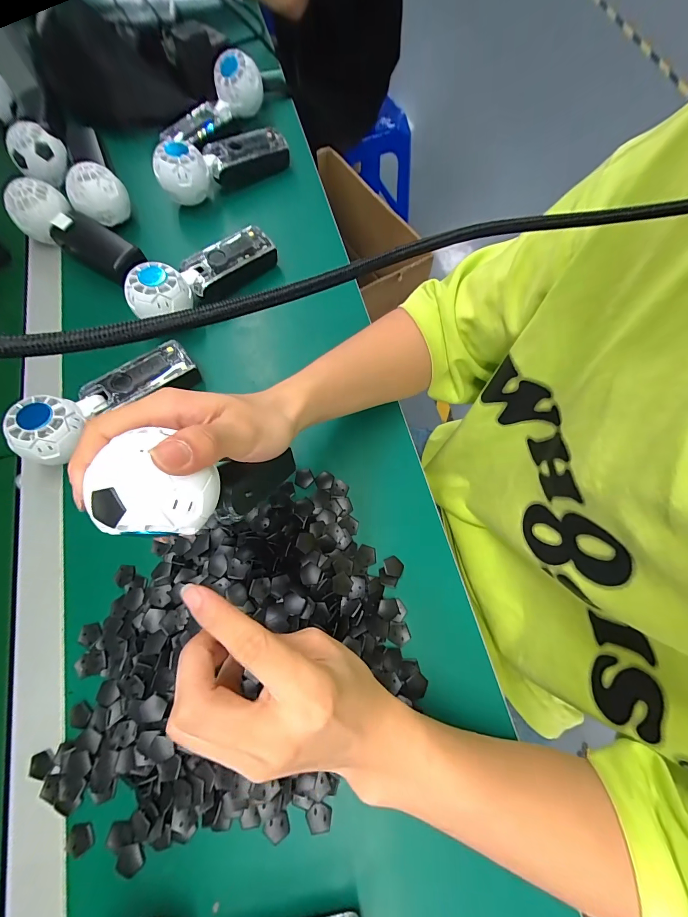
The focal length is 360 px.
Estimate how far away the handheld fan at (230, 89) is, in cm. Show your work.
Opposite edges: (243, 51), (175, 141)
Actual span ≈ 16.5 cm
Span in the image = √((243 − 175)² + (141 − 51)²) = 113 px
Distance = focal length × actual span ÷ span in the image = 360 × 16.5 ÷ 113 = 52.6 cm
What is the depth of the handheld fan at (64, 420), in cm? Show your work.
Opposite edges: (8, 447), (199, 371)
Actual span ≈ 20.0 cm
Span in the image = √((199 − 8)² + (447 − 371)²) = 206 px
Distance = focal length × actual span ÷ span in the image = 360 × 20.0 ÷ 206 = 35.0 cm
